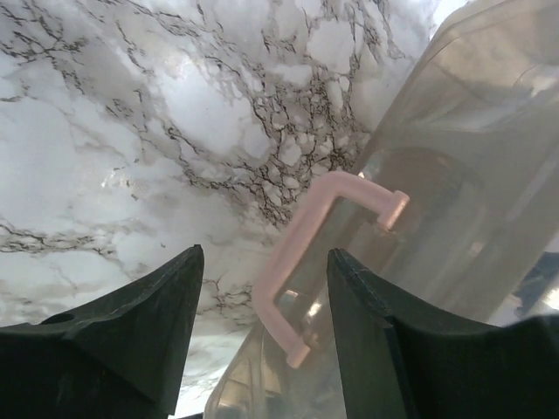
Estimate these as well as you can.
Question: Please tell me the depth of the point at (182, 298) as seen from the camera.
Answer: 11.7 centimeters

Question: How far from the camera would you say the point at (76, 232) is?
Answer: 23.1 centimeters

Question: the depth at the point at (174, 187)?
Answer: 26.1 centimeters

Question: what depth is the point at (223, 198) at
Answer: 29.6 centimeters

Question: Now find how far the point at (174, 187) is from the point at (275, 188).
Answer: 10.2 centimeters

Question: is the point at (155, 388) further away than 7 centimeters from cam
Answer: yep

